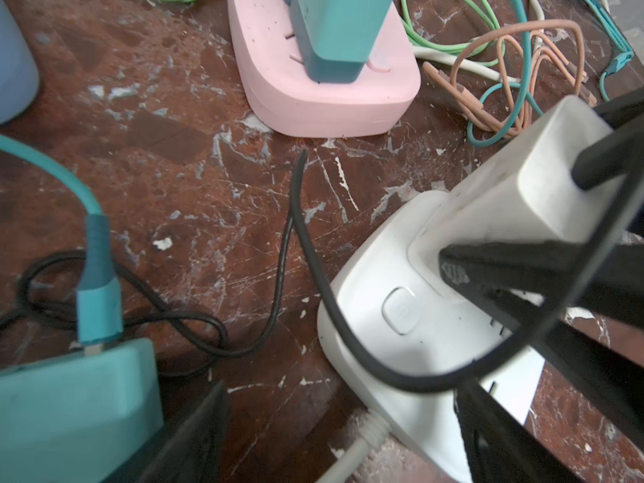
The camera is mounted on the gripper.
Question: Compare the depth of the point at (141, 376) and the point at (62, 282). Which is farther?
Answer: the point at (62, 282)

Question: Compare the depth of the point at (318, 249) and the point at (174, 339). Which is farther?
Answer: the point at (318, 249)

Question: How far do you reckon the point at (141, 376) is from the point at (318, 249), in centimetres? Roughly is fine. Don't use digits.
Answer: eight centimetres

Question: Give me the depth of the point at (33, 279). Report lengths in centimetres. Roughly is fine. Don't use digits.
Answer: eleven centimetres

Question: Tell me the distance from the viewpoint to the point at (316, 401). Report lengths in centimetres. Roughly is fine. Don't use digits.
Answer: twelve centimetres

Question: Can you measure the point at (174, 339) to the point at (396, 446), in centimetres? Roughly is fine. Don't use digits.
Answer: eleven centimetres

